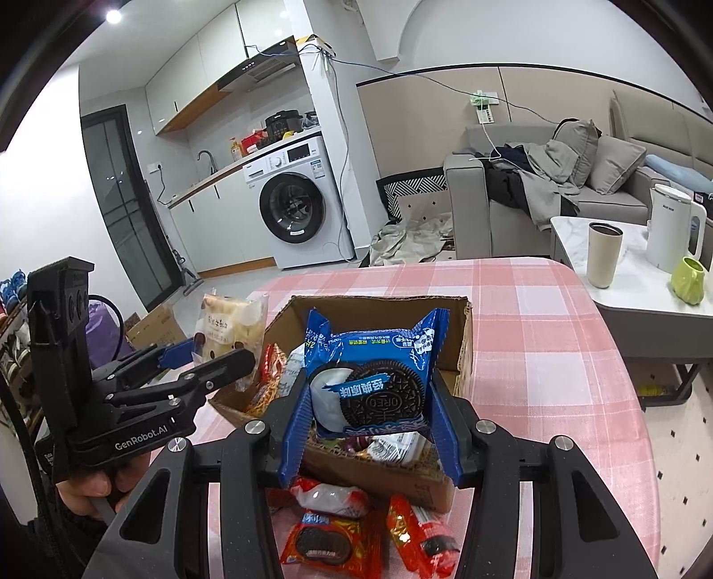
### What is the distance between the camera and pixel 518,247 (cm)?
about 141.9 cm

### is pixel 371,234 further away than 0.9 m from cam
yes

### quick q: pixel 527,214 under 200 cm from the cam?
yes

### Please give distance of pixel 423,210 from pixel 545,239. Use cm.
about 109.0 cm

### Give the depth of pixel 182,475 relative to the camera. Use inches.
about 2.0 in

